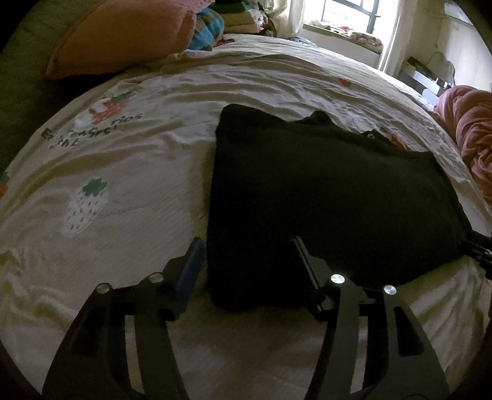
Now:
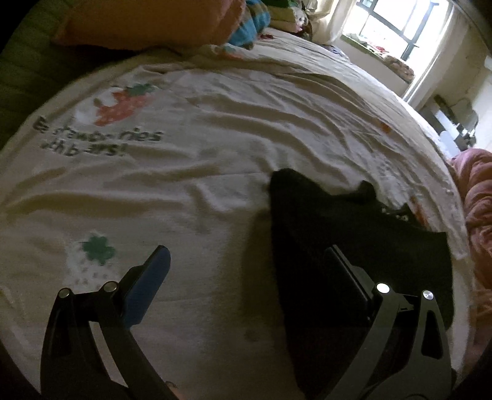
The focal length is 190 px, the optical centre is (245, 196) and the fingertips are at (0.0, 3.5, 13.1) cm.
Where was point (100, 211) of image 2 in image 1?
[97, 164]
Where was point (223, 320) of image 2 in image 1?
[188, 214]
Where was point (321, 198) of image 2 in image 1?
[266, 121]
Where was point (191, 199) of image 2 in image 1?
[164, 142]
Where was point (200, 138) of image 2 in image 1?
[169, 110]
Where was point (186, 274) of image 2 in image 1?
[157, 185]
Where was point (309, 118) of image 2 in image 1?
[262, 84]
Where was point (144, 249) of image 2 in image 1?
[128, 177]
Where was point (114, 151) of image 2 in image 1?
[108, 131]
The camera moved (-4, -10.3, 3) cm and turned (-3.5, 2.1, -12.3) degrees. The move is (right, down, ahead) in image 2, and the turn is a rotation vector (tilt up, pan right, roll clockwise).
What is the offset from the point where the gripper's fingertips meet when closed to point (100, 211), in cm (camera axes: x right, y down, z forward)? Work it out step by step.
Same point in image 1: (97, 164)
Lens distortion: too large to triangulate
Estimated depth: about 13.9 cm
Right of the camera: about -13.7 cm
Down from the camera: about 1.5 cm
Offset = (right, down, depth) - fingertips = (-13.7, 1.5, 13.9) - (0.0, 3.5, 13.1) = (-13.7, -2.0, 0.8) cm
Between the fingers? no
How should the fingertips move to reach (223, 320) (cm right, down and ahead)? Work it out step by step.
Same point in image 1: (188, 214)
Lens distortion: too large to triangulate
Estimated depth: about 12.6 cm
Right of the camera: about -1.7 cm
Down from the camera: about 9.8 cm
Offset = (right, down, depth) - fingertips = (-1.7, 9.8, 12.6) - (0.0, 3.5, 13.1) = (-1.7, 6.3, -0.5) cm
Between the fingers? no
